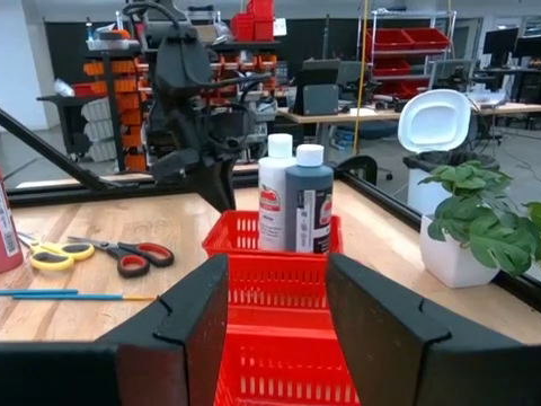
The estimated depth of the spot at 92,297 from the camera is 0.39 m.
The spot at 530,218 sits 0.36 m from the camera.
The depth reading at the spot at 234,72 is 2.13 m.
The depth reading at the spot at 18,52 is 3.69 m.
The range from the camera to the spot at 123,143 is 2.57 m.
